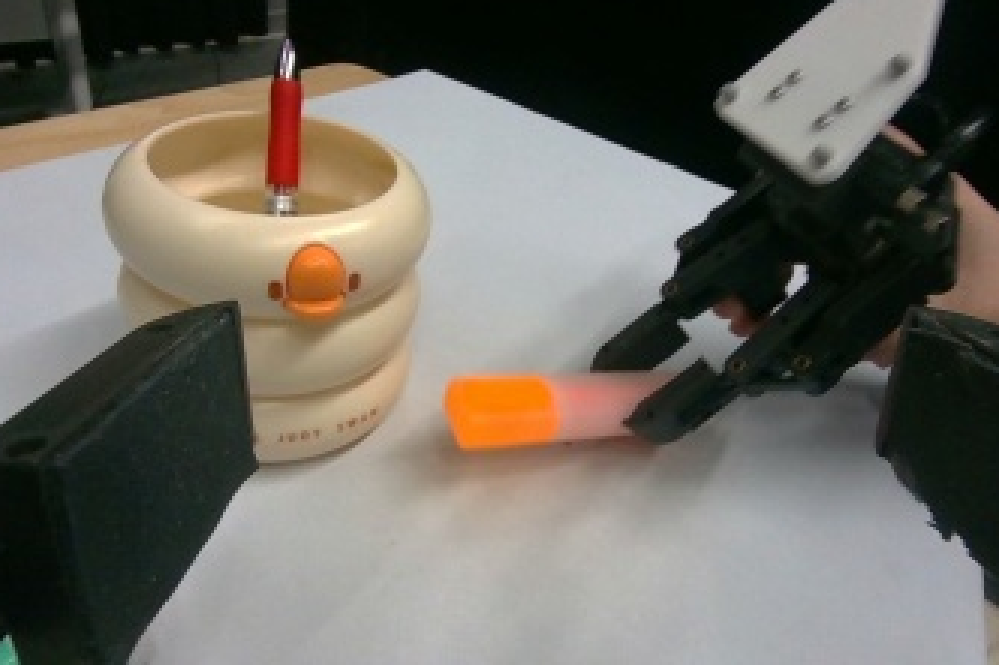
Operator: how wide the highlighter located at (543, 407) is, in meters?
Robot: 0.024
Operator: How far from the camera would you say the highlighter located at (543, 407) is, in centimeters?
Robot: 23.6
